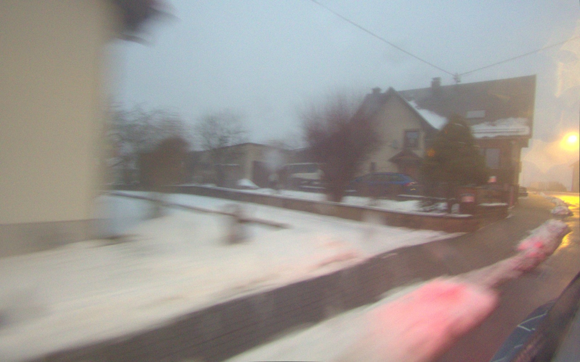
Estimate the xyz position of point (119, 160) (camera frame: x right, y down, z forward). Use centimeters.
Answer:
(-291, -28, 523)

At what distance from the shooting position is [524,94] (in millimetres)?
20274

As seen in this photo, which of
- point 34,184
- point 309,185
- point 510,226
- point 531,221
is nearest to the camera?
point 34,184

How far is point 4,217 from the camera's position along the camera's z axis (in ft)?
13.5

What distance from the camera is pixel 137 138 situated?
650cm

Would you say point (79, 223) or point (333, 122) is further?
point (333, 122)

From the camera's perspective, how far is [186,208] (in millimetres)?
7991

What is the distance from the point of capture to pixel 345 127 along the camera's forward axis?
8.92 metres

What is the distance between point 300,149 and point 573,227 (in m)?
9.56

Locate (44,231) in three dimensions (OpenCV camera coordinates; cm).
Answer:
(-354, 77, 440)

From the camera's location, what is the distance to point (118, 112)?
5156 mm

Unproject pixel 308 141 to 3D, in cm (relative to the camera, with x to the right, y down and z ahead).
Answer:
(73, -113, 987)

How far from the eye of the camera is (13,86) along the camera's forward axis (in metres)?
4.12

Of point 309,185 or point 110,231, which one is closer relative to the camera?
point 110,231

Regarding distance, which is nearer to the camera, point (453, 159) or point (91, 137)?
point (91, 137)

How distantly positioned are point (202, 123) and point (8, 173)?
9562mm

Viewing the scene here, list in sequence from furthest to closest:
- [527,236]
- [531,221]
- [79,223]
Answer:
[531,221] → [527,236] → [79,223]

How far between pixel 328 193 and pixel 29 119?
7.57m

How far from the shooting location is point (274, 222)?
724 cm

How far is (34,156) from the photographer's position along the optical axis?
4353mm

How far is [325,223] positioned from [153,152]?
4363 mm

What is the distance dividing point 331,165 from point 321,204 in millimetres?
1248

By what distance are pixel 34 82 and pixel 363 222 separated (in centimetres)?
722
